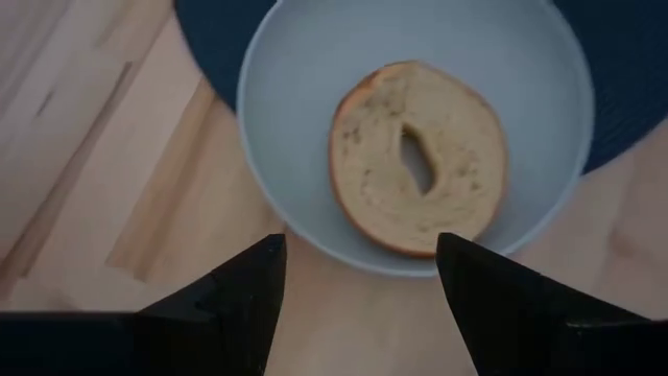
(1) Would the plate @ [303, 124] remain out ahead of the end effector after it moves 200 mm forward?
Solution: no
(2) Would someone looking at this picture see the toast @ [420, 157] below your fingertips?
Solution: No.
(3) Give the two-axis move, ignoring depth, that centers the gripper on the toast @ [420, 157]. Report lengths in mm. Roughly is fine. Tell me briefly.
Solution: Jog 37 mm right and 8 mm up.
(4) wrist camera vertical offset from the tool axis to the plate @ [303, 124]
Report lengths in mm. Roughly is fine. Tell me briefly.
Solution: 22 mm up.
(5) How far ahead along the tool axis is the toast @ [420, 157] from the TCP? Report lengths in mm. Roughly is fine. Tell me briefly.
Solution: That'd be 90 mm.
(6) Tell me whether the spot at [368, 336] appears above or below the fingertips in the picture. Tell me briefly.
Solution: The spot at [368, 336] appears below the fingertips in the picture.
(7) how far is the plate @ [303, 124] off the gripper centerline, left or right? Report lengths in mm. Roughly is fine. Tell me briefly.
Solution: 31 mm left or so.
